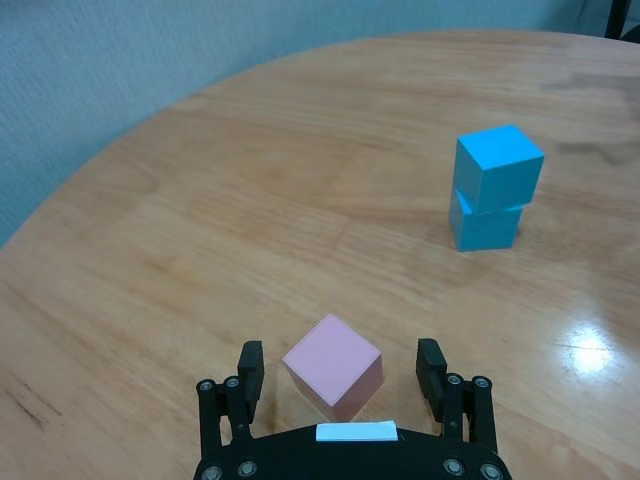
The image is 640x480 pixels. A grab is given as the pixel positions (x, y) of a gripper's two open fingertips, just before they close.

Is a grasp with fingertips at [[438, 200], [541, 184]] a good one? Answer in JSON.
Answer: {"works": true}

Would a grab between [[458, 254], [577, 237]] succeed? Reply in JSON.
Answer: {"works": false, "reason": "misses"}

